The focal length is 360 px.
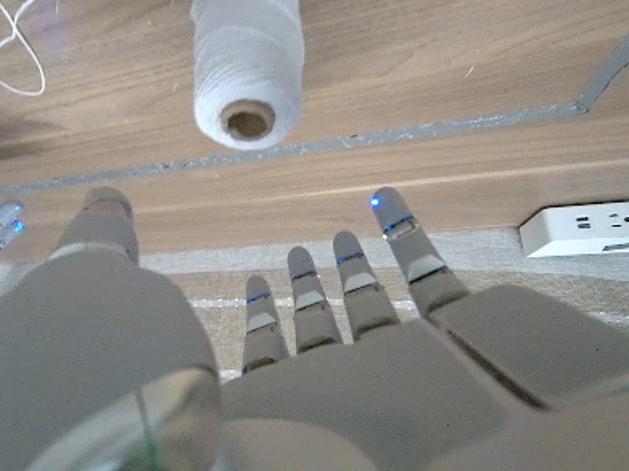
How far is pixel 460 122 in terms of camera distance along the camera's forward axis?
13.86 inches

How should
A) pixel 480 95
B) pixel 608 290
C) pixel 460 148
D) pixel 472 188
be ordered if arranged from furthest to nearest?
pixel 608 290 > pixel 472 188 > pixel 460 148 > pixel 480 95

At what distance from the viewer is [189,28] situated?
0.232 m

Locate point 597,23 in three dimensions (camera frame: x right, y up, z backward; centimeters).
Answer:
(17.4, 12.2, -27.1)

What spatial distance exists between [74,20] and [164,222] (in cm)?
31.9

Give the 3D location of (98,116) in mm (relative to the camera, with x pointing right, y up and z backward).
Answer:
(-192, 98, -294)

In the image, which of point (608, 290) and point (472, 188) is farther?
point (608, 290)

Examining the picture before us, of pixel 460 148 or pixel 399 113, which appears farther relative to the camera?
pixel 460 148

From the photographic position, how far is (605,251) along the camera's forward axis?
55.1 cm

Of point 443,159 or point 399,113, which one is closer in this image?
point 399,113

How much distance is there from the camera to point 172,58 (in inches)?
9.87

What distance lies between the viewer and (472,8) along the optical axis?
0.815ft

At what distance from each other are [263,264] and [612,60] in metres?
0.453

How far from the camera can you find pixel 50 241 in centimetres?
55.2

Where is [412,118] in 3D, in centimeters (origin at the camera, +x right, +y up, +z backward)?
(8.1, 9.3, -33.9)

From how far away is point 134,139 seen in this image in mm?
328

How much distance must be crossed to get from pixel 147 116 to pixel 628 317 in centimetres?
62.7

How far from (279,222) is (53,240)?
1.292 feet

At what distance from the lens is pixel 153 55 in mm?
246

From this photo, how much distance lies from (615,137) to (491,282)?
0.230m

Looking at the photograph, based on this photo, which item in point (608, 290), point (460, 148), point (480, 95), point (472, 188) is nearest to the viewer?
point (480, 95)

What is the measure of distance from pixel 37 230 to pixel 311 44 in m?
0.517

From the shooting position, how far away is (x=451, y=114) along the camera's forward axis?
340mm
